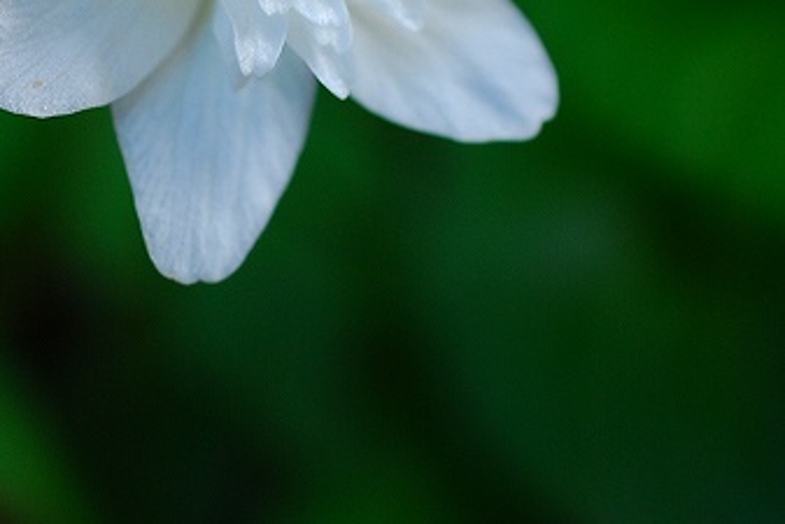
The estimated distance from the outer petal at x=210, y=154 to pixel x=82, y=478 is 5.7 cm.
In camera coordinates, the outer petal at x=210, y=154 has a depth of 10.3 cm.
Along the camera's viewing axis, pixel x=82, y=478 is 15.4 cm out.
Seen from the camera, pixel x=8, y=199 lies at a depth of 14.6 cm.
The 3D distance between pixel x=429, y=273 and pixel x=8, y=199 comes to 2.6 cm.
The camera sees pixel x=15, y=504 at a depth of 14.4 cm.
